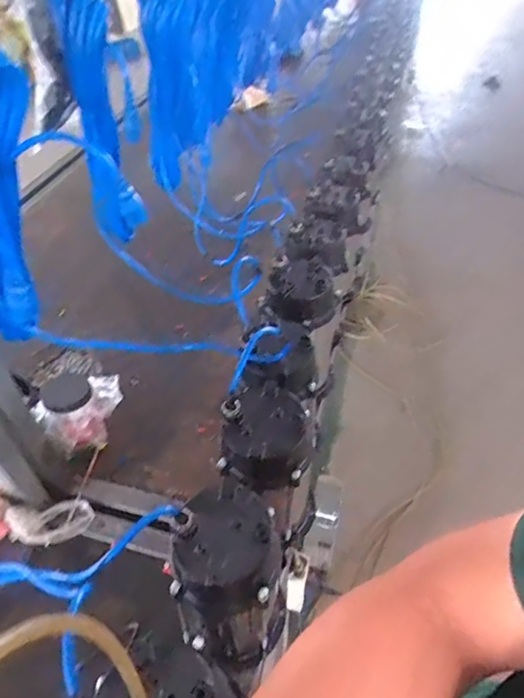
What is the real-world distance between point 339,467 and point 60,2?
1797 millimetres

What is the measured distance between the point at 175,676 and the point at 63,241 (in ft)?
3.070

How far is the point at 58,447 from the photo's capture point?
0.851 metres

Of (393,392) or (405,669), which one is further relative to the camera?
(393,392)

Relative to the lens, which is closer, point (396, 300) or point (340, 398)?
point (340, 398)

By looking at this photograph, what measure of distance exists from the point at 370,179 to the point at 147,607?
1.010m

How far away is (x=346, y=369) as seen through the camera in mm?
2099

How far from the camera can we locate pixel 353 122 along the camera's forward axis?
4.442ft

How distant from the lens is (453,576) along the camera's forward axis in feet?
1.084

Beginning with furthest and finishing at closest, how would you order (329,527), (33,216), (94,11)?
(329,527), (33,216), (94,11)

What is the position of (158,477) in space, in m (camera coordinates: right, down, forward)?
(-0.183, 0.227, 0.847)

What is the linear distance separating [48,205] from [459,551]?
1.039 metres

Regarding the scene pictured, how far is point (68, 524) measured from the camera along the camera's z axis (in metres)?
0.764

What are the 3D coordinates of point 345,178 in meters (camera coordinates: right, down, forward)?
(0.185, -0.379, 1.080)

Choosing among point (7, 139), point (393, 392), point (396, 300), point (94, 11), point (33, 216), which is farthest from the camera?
point (396, 300)

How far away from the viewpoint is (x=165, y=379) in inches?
40.05

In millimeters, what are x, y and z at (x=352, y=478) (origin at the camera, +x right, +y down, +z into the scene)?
(376, 539, 2010)

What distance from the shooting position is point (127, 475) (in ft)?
2.910

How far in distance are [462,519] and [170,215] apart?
1.249 meters

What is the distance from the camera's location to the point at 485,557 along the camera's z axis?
32.3 cm

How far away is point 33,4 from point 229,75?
0.793 metres

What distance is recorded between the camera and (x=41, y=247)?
109.3 cm

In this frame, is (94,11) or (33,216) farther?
(33,216)
